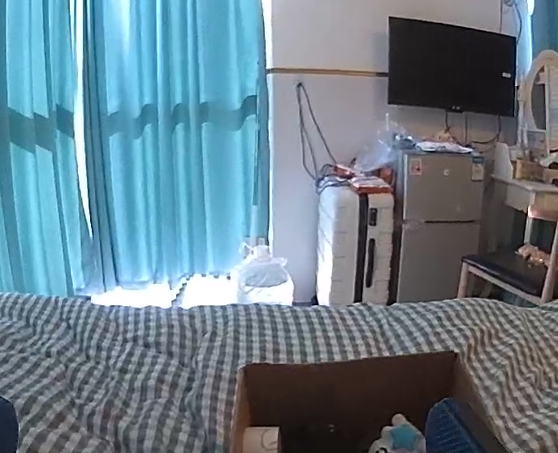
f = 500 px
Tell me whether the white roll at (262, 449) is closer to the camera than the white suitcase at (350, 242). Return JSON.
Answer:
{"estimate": true}
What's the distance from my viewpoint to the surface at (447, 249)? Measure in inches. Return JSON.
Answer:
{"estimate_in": 85.8}
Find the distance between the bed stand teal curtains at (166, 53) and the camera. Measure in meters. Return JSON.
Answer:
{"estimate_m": 2.324}
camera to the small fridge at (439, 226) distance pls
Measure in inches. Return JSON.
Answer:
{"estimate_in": 84.8}
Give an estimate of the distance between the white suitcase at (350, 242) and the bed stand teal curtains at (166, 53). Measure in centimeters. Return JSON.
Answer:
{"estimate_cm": 127.0}
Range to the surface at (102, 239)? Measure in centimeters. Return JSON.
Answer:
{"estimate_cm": 243.8}
